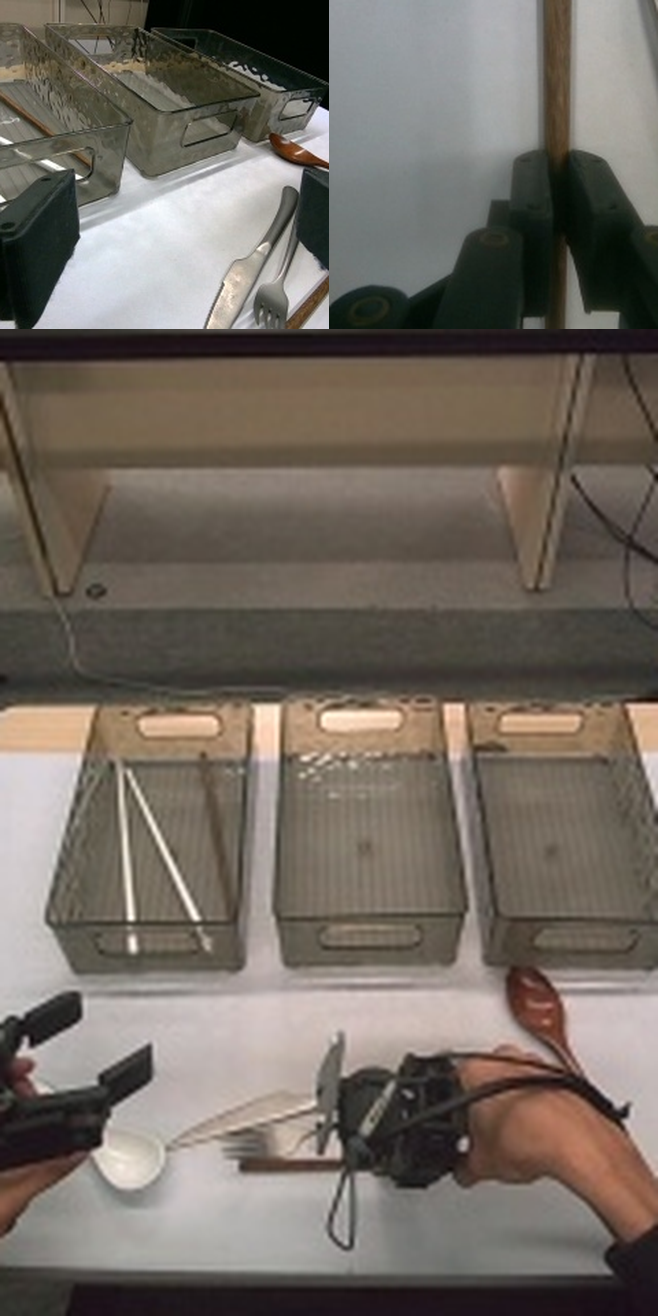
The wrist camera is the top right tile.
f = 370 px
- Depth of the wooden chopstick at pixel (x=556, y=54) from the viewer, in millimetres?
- Somewhere near 101 millimetres.
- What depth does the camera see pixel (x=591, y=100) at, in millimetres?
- 104 millimetres from the camera.
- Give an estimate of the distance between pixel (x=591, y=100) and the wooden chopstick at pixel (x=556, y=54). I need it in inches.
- It's about 0.7 inches.
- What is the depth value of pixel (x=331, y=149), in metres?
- It's about 0.109 metres away.
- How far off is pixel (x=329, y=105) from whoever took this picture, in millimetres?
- About 106 millimetres.
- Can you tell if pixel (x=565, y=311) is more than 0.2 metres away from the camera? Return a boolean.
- false
